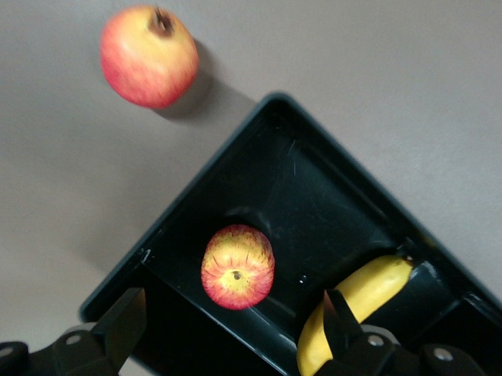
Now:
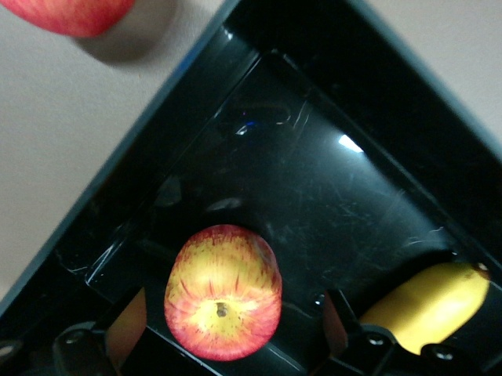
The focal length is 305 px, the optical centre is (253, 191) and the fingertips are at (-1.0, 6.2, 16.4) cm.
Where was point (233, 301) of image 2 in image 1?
[244, 270]
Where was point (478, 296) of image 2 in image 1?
[403, 276]
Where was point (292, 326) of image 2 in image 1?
[282, 297]
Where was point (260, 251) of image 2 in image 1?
[261, 241]
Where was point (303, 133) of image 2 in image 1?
[291, 166]
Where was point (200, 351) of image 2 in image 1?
[222, 301]
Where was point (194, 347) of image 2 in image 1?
[218, 299]
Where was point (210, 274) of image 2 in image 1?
[231, 253]
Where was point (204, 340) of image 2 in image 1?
[225, 294]
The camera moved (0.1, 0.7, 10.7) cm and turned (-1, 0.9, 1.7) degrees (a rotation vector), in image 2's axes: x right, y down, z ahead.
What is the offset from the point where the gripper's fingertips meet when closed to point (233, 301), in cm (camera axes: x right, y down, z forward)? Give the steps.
In image 1: (244, 270)
Lens distortion: small
Corrected for the turn = (244, 270) rotated by (1, -0.9, -1.7) degrees = (242, 265)
Parallax in y = 265 − 301 = -36 px
Pixels from centre = 265 − 191 = 74 px
Depth = (focal length × move down − pixels from centre × move ahead) / parallax = (305 × 0.7 − 74 × 10.7) / (-36) = (213.5 − 791.8) / (-36) = -578.3 / (-36) = 16.1 cm
Right of the camera = (x − centre x) × depth / focal length = (233 − 253) × 16.1 / 305 = -1.1 cm
Down from the camera = (y − centre y) × depth / focal length = (301 − 191) × 16.1 / 305 = 5.8 cm
Offset = (right, down, depth) − fingertips = (-1.1, 5.8, 16.1) − (-1.0, 6.2, 16.4) = (-0.1, -0.4, -0.3) cm
If I closed now, would that point be between the fingertips? yes
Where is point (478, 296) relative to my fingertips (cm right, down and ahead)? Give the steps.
In image 1: (403, 276)
Lens distortion: small
Corrected for the turn = (403, 276) rotated by (1, -0.9, -1.7) degrees = (399, 265)
Parallax in x = 399 − 478 = -79 px
Pixels from centre = 399 − 253 = 146 px
Depth = (focal length × move right − pixels from centre × move ahead) / parallax = (305 × 0.1 − 146 × 10.7) / (-79) = (30.5 − 1562.2) / (-79) = -1531.7 / (-79) = 19.4 cm
Right of the camera ≈ 14.5 cm
Down from the camera ≈ 6.8 cm
Offset = (right, down, depth) − fingertips = (14.5, 6.8, 19.4) − (-1.0, 6.2, 16.4) = (15.5, 0.6, 3.0) cm
If I closed now, would that point be between the fingertips? no
